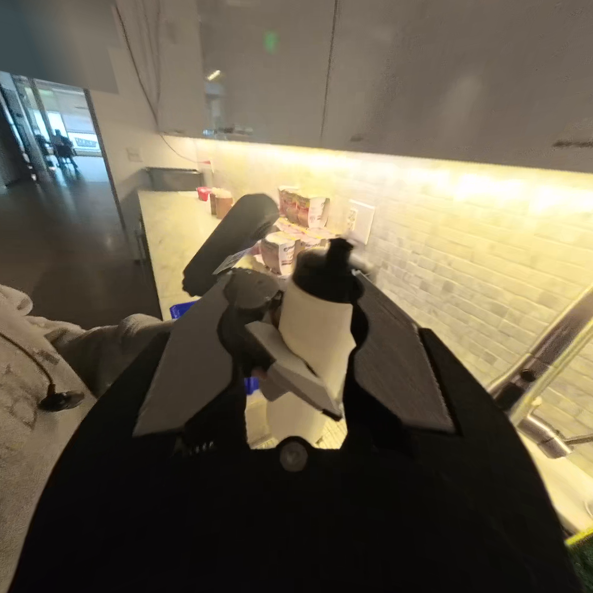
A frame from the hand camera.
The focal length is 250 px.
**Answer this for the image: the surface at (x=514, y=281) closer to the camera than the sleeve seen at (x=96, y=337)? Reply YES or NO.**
NO

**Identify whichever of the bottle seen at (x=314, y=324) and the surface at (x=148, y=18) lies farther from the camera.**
The farther one is the surface at (x=148, y=18).

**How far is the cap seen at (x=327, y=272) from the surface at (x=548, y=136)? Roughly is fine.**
Around 200 mm.

